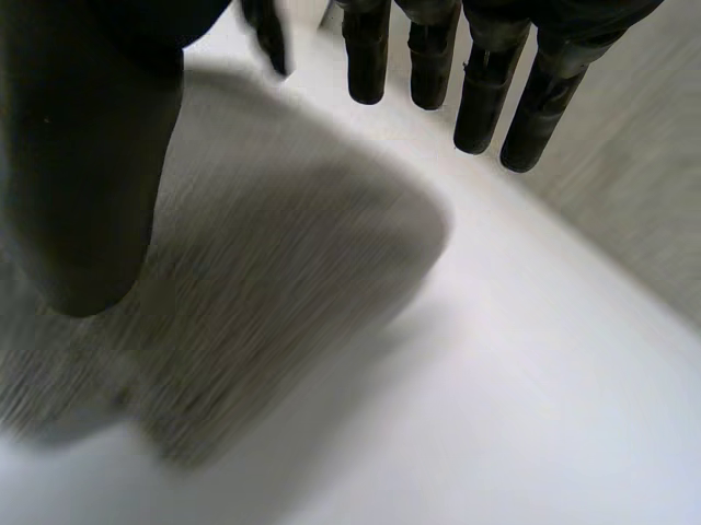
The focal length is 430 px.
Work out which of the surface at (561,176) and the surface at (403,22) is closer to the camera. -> surface at (561,176)
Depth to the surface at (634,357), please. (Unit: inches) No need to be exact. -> 15
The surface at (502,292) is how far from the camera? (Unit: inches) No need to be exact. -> 14
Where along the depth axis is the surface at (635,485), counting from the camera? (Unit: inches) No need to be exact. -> 10
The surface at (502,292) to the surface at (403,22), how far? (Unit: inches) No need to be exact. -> 23
